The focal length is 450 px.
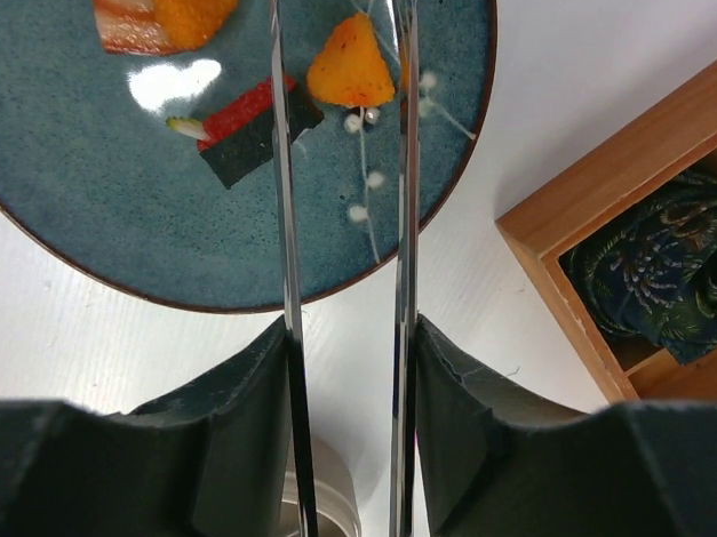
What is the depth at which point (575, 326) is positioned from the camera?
213 millimetres

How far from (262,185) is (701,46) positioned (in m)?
0.214

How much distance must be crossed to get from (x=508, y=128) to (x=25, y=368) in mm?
277

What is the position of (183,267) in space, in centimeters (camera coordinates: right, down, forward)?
(-8.0, 0.0, 20.2)

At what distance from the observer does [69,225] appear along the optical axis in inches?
7.35

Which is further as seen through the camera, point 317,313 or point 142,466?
point 317,313

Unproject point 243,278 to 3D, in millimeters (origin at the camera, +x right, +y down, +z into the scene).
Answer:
(-53, 4, 206)

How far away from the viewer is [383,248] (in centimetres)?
20.3

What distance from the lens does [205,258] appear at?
0.204 meters

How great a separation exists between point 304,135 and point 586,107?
13.5 cm

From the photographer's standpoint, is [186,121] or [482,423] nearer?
[482,423]

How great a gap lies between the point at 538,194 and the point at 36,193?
0.742 feet

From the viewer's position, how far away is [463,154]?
0.618 ft

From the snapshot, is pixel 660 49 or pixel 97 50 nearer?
pixel 97 50

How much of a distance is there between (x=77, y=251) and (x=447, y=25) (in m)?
0.179

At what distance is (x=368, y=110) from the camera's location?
0.632 ft

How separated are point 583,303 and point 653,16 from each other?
0.133m

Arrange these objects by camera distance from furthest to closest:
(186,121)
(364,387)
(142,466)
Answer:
(364,387) > (186,121) > (142,466)

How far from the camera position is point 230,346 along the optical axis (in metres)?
0.244

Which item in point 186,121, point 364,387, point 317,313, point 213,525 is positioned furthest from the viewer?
point 364,387

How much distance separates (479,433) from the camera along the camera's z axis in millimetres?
58

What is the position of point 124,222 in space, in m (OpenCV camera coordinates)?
(-0.103, -0.020, 0.195)

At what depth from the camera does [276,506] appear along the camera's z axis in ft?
0.316
